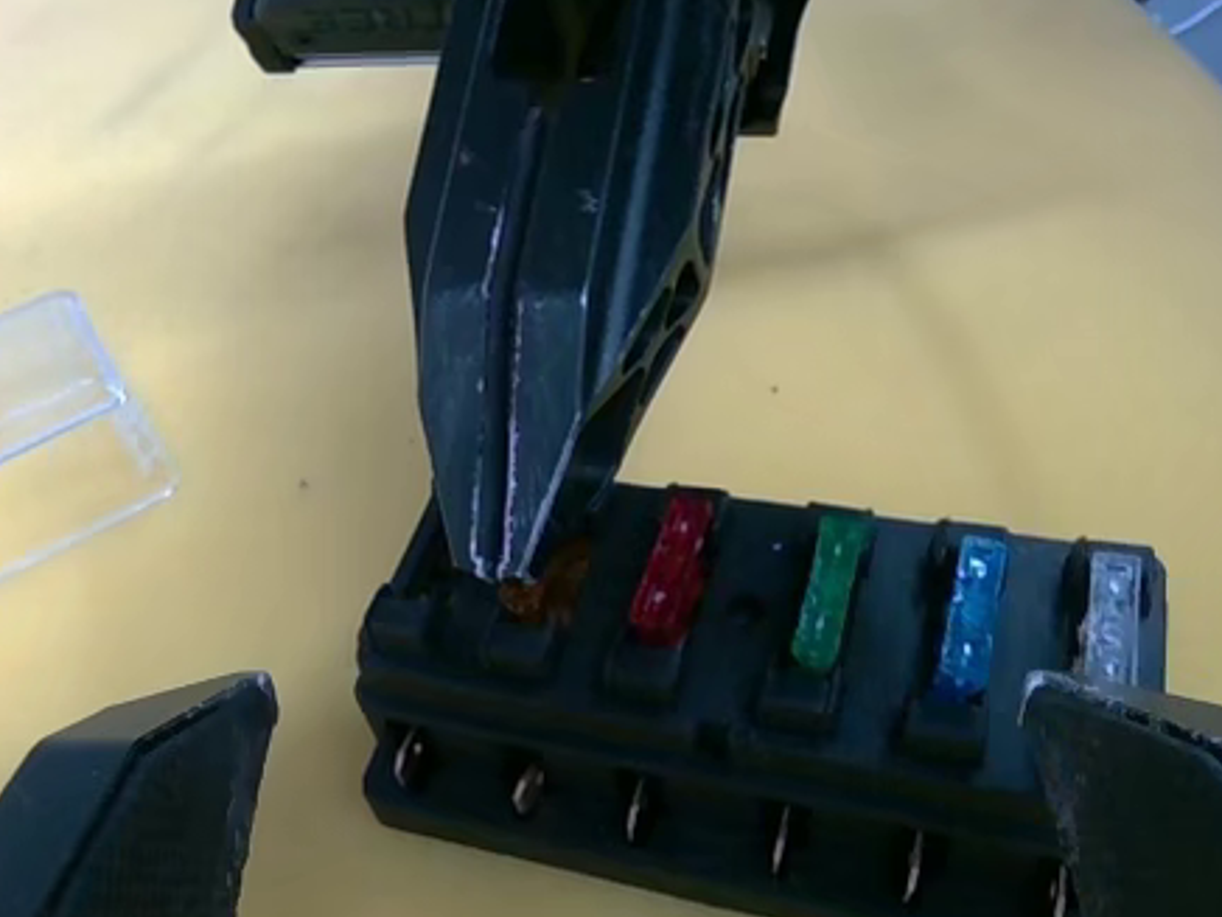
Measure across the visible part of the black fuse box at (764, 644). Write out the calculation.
True size: about 4.9 cm
Opposite edges: (709, 901), (794, 506)
Size in the image = sqrt((794 - 709)^2 + (901 - 506)^2) = 404 px
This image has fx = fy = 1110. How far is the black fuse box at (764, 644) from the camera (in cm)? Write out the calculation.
Depth = focal length * true size / size in the image = 1110 * 4.9 / 404 = 13.5 cm
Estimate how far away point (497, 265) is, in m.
0.11
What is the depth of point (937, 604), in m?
0.13
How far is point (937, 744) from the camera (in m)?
0.12
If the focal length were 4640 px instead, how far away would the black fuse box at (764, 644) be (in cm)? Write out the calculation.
Depth = focal length * true size / size in the image = 4640 * 4.9 / 404 = 56.3 cm
